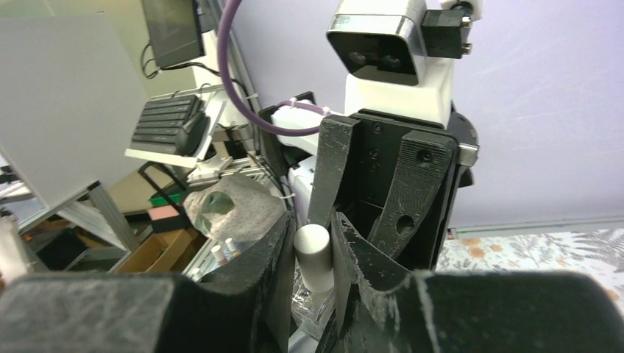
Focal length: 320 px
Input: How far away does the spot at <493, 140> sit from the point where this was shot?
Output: Looks like 64.9 cm.
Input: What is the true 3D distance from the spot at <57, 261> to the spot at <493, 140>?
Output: 269.1 cm or so.
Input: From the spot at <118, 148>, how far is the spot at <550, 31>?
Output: Around 234.6 cm.
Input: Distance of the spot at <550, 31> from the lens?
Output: Maybe 53.7 cm.
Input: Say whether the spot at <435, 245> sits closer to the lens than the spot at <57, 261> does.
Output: yes
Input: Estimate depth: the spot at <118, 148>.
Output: The camera is 212.4 cm from the spot at <118, 148>.
